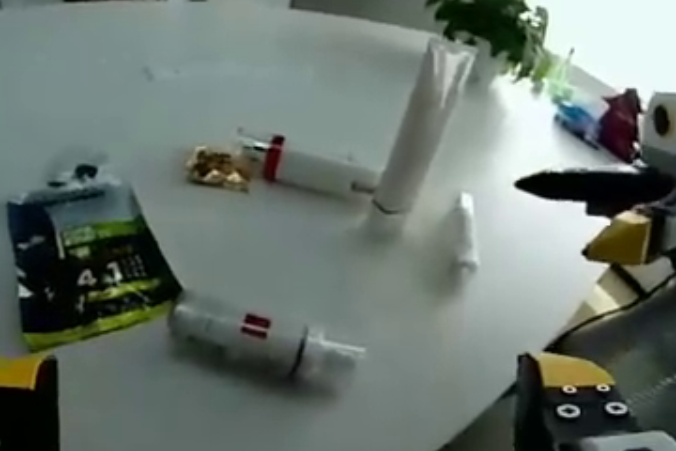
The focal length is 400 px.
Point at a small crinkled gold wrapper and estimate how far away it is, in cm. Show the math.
Pixel: (211, 166)
Edge pixels: (186, 163), (247, 172)
Span in pixels = sqrt((247 - 186)^2 + (172 - 163)^2) = 62 px
Actual span: about 6.3 cm
Distance = focal length * actual span / span in pixels = 400 * 6.3 / 62 = 40.6 cm
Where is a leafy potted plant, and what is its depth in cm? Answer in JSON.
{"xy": [491, 19], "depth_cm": 90.3}
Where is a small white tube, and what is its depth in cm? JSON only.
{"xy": [444, 68], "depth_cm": 27.7}
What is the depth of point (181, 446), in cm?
17.8
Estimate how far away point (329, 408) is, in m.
0.216
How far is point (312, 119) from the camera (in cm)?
55.1
